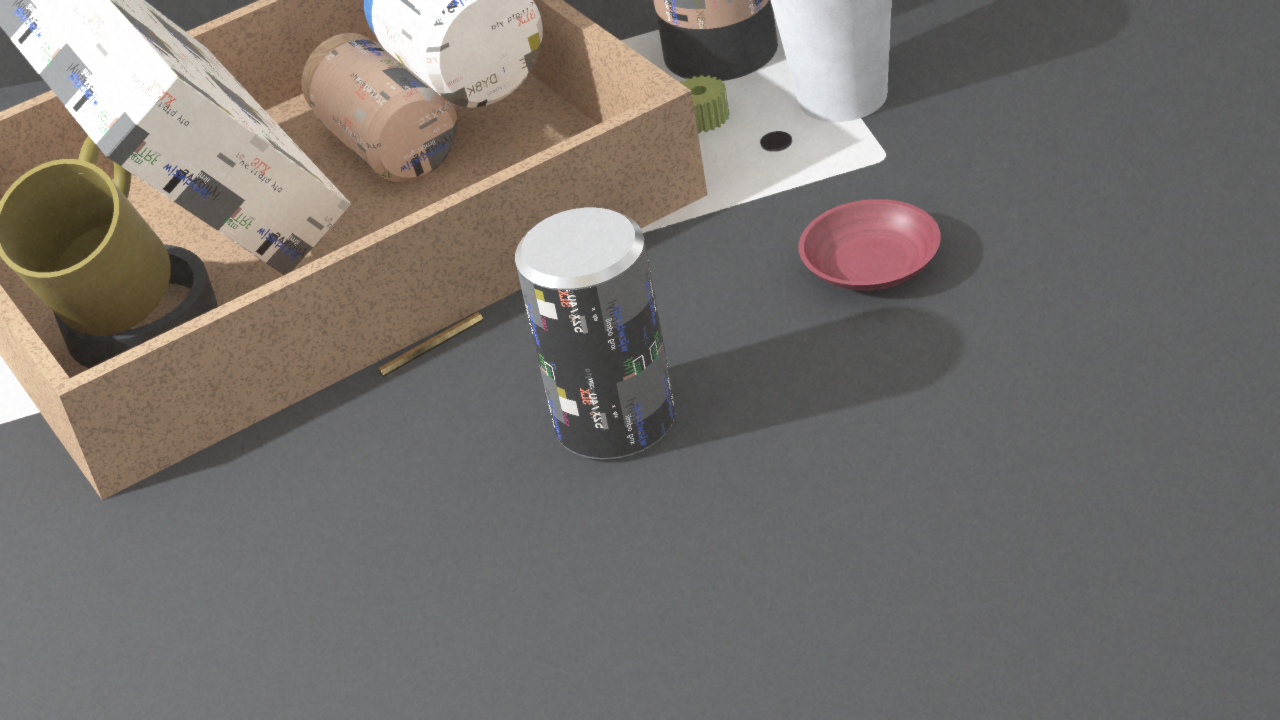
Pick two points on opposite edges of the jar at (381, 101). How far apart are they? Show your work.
Actual span: about 6.1 cm
Endpoints: (346, 145), (408, 69)
Span in the image = sqrt((408 - 346)^2 + (145 - 69)^2) = 98 px
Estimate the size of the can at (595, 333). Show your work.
Actual span: about 13.3 cm
Endpoints: (571, 210), (621, 457)
Span in the image = sqrt((621 - 571)^2 + (457 - 210)^2) = 252 px
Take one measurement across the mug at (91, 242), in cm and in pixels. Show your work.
Actual span: about 10.3 cm
Endpoints: (25, 174), (155, 307)
Span in the image = sqrt((155 - 25)^2 + (307 - 174)^2) = 186 px
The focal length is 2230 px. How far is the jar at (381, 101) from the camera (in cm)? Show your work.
Depth = focal length * actual span / span in the image = 2230 * 6.1 / 98 = 138.8 cm
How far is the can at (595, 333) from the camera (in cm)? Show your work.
Depth = focal length * actual span / span in the image = 2230 * 13.3 / 252 = 117.7 cm
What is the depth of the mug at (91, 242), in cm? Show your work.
Depth = focal length * actual span / span in the image = 2230 * 10.3 / 186 = 123.5 cm
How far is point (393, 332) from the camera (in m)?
1.265
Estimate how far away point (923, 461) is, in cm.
113.8
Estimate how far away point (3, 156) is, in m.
1.404
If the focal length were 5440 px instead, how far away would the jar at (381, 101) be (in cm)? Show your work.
Depth = focal length * actual span / span in the image = 5440 * 6.1 / 98 = 338.6 cm
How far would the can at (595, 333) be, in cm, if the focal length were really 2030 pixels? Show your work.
Depth = focal length * actual span / span in the image = 2030 * 13.3 / 252 = 107.1 cm
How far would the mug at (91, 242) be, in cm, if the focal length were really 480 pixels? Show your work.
Depth = focal length * actual span / span in the image = 480 * 10.3 / 186 = 26.6 cm
